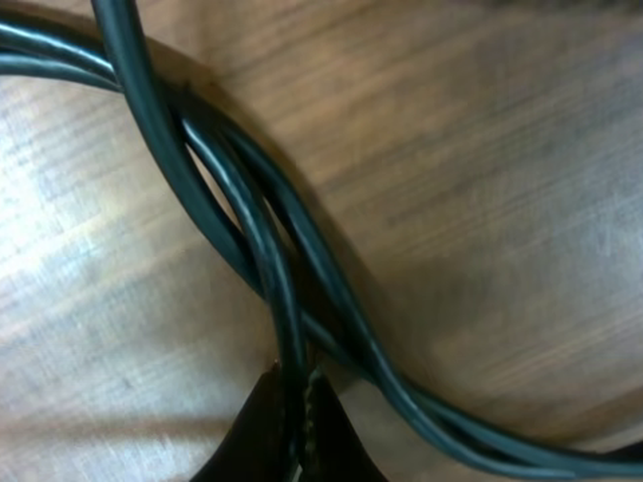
Prompt: Determine the additional camera distance of the spot at pixel column 567, row 292 over the spot at pixel column 141, row 119. Answer in metres. Round it. Use a full sentence.
Response: Compared with the spot at pixel column 141, row 119, the spot at pixel column 567, row 292 is farther from the lens by 0.03 m.

Prompt: Determine the additional camera distance of the spot at pixel column 177, row 405 over the spot at pixel column 176, row 126. Answer in metres. Round it. Use a full sentence.
Response: Compared with the spot at pixel column 176, row 126, the spot at pixel column 177, row 405 is farther from the lens by 0.02 m.

Prompt: At what distance from the camera does the spot at pixel column 354, row 273 appear? Answer in metres. Round it. Use a full sentence.
Response: The distance from the camera to the spot at pixel column 354, row 273 is 0.09 m.

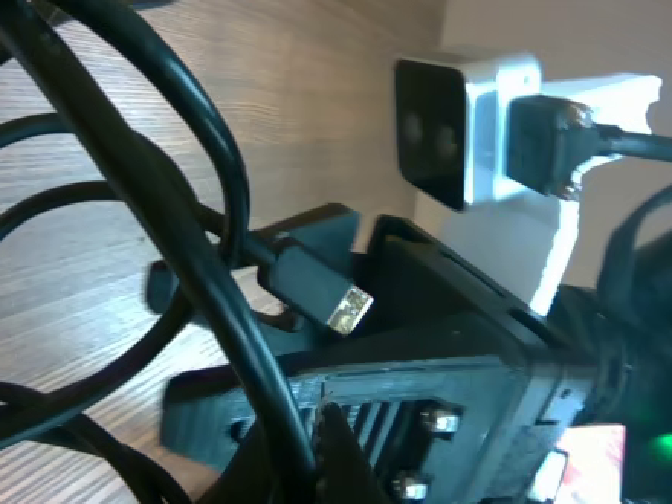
Prompt: Determine the additional camera distance of the spot at pixel column 119, row 303 over the spot at pixel column 103, row 52. Answer in metres. Round it. Use a full sentence.
Response: Compared with the spot at pixel column 103, row 52, the spot at pixel column 119, row 303 is farther from the lens by 0.06 m.

Prompt: Determine the additional camera distance of the spot at pixel column 388, row 475 over the spot at pixel column 133, row 51. Answer in metres. Round it. Use a full sentence.
Response: Compared with the spot at pixel column 133, row 51, the spot at pixel column 388, row 475 is farther from the lens by 0.06 m.

Prompt: At what distance from the camera does the spot at pixel column 95, row 335 appear? Answer in metres. Round it. Use a full sentence.
Response: The distance from the camera to the spot at pixel column 95, row 335 is 0.32 m.

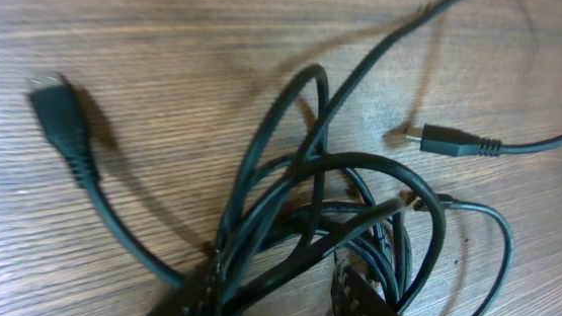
Prompt: Determine the additional camera distance of the spot at pixel column 109, row 93 over the spot at pixel column 183, row 295. Answer in metres. Round it. Use a full sentence.
Response: Compared with the spot at pixel column 183, row 295, the spot at pixel column 109, row 93 is farther from the lens by 0.06 m.

Prompt: At what distance from the camera does the spot at pixel column 31, row 185 appear? Answer in metres. Round it. Use a full sentence.
Response: The distance from the camera to the spot at pixel column 31, row 185 is 0.13 m.

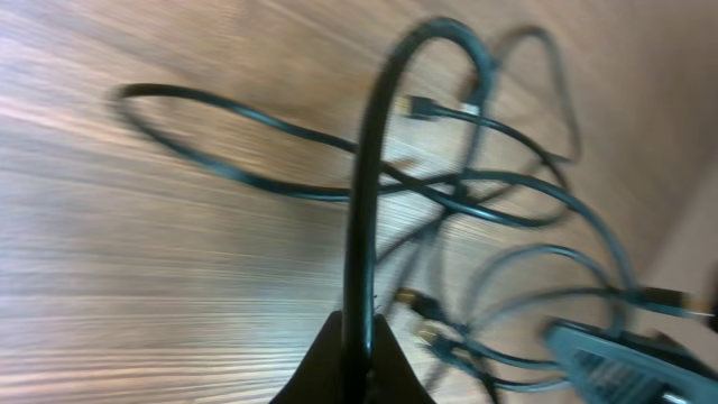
Prompt: At what distance from the camera does the spot at pixel column 657, row 154 appear? Answer in metres. Round it. Use a full sentence.
Response: The distance from the camera to the spot at pixel column 657, row 154 is 0.53 m.

